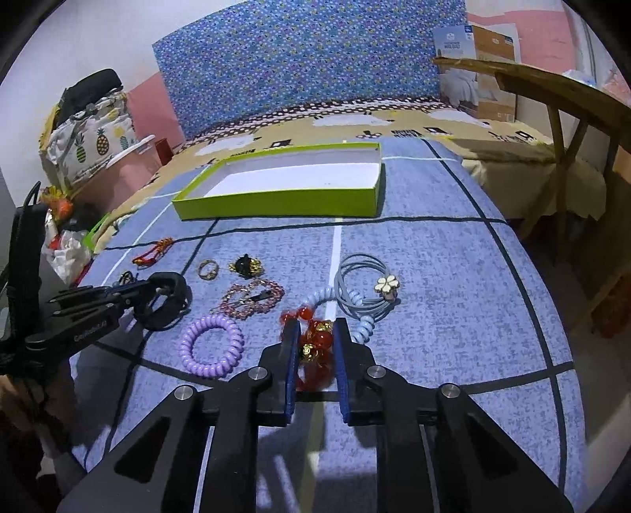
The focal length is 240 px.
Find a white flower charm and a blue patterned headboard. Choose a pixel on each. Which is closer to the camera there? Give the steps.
White flower charm: at (386, 287), depth ≈ 15.2 cm
Blue patterned headboard: at (375, 61), depth ≈ 99.0 cm
Comparison: 15.2 < 99.0
Closer to the camera: white flower charm
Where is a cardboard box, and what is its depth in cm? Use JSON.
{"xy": [474, 93], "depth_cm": 75.4}
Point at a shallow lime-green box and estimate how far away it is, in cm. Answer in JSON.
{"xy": [336, 180], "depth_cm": 30.6}
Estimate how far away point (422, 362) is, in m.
0.13
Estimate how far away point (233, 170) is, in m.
0.41
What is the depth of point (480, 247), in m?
0.18
